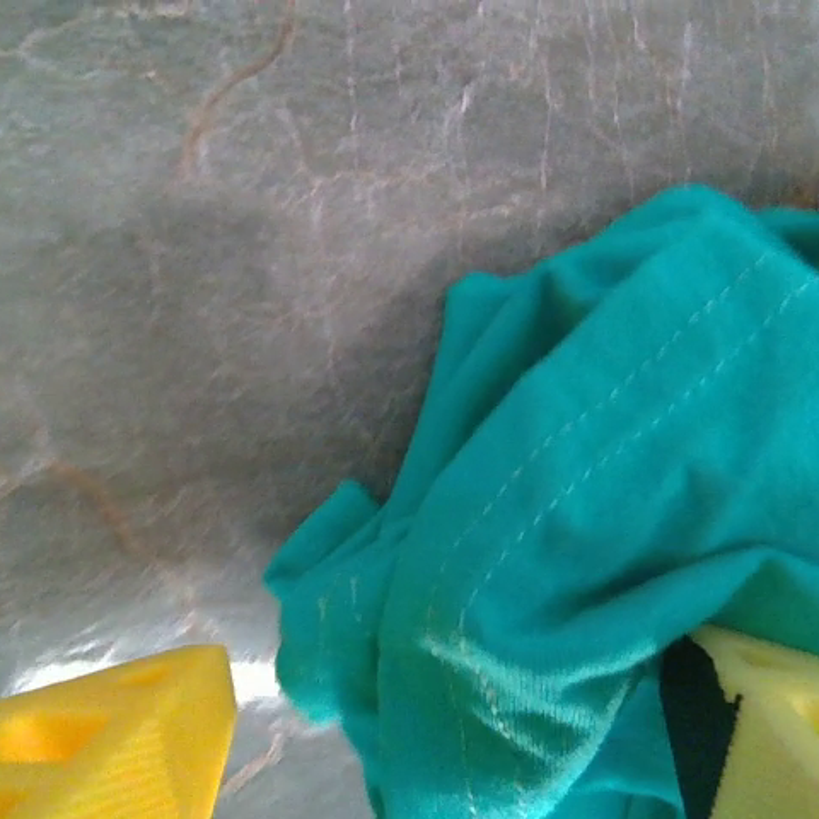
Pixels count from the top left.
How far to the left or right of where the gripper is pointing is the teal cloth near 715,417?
3.4cm right.

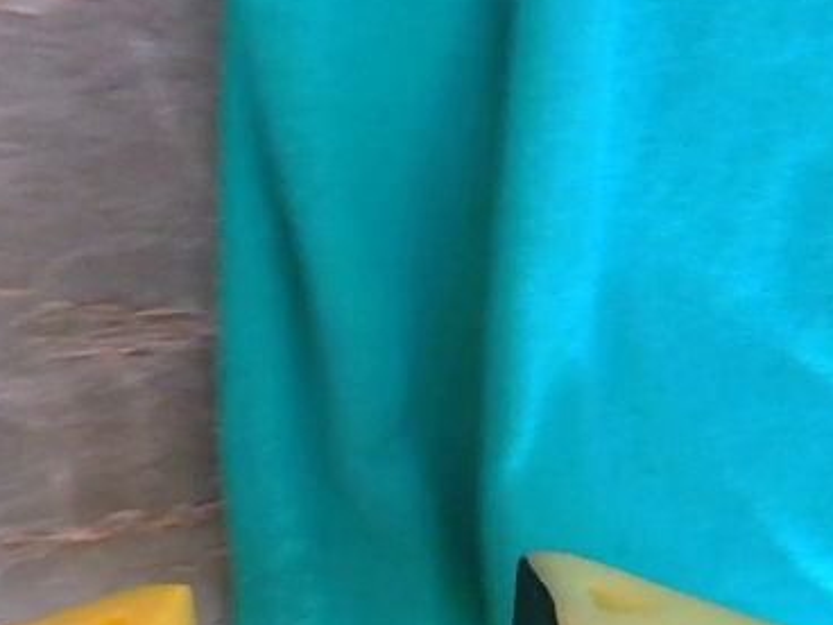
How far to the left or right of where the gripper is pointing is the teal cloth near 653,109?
3.8cm right.

